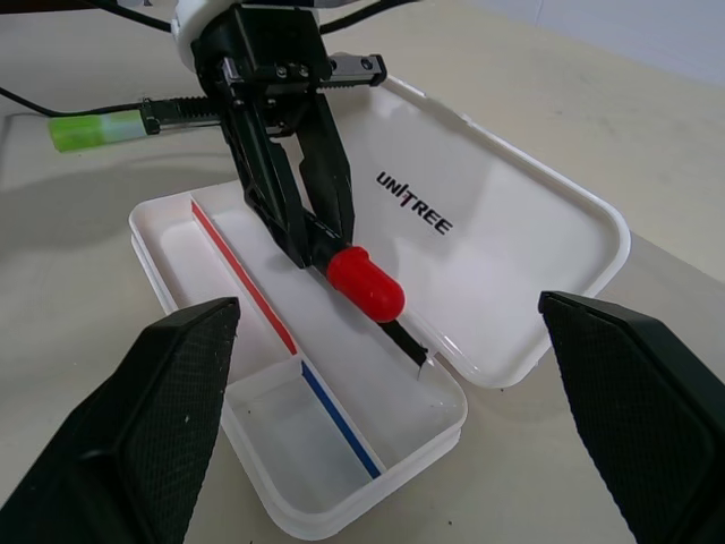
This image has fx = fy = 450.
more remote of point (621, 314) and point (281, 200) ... Point (281, 200).
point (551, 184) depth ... 13.0 centimeters.
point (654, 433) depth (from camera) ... 6.4 centimeters.
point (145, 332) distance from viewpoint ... 7.3 centimeters.
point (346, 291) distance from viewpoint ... 14.1 centimeters.
